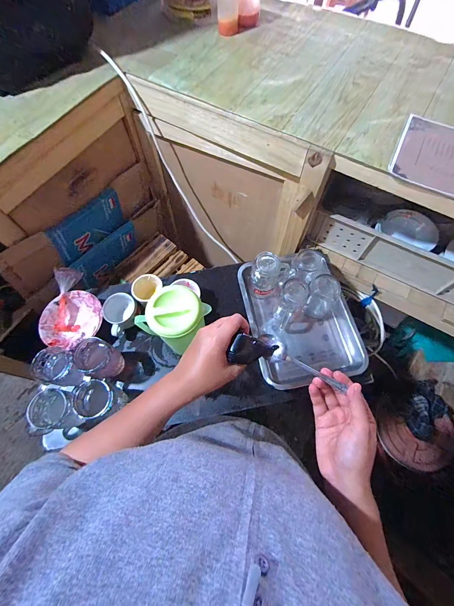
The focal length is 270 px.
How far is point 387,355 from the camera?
1283 millimetres

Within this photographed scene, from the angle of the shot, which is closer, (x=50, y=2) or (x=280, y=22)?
(x=50, y=2)

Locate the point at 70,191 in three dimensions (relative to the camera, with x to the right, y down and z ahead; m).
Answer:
(-0.432, -0.309, 0.753)

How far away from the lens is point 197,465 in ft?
0.84

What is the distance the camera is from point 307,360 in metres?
0.69

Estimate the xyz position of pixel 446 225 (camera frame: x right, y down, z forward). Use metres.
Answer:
(0.603, -0.212, 0.748)

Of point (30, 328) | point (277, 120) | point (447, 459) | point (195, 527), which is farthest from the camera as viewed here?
point (447, 459)

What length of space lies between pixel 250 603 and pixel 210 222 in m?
0.97

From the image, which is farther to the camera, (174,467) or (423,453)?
(423,453)

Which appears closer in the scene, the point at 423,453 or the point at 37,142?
the point at 37,142

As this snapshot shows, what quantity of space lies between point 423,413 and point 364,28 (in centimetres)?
125.4

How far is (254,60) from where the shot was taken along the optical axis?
0.71 meters

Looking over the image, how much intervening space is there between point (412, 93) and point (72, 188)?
2.936 feet

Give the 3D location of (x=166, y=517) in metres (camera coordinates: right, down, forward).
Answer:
(-0.046, 0.164, 0.210)

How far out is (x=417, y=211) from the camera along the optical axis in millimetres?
767

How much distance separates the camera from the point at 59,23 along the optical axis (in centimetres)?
68.6

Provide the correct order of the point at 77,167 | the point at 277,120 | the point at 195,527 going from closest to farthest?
the point at 195,527 → the point at 277,120 → the point at 77,167

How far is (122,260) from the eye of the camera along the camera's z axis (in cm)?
93.6

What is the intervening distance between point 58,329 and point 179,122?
0.64 m

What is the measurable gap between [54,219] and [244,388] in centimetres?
67.8

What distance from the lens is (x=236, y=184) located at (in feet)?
2.68

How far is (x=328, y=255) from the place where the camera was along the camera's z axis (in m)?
0.86

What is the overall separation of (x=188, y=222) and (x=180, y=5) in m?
0.62
